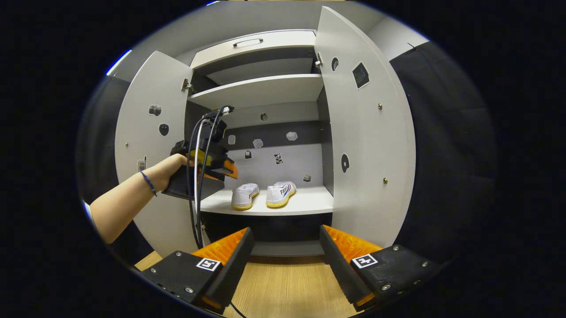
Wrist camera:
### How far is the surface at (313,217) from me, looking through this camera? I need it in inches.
25.9 inches

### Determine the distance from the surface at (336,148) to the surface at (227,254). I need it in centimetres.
32.8 centimetres

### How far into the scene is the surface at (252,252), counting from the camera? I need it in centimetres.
41.6 centimetres

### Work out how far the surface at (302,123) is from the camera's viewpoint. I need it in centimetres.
64.9 centimetres

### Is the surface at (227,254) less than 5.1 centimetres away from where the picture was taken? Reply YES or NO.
NO

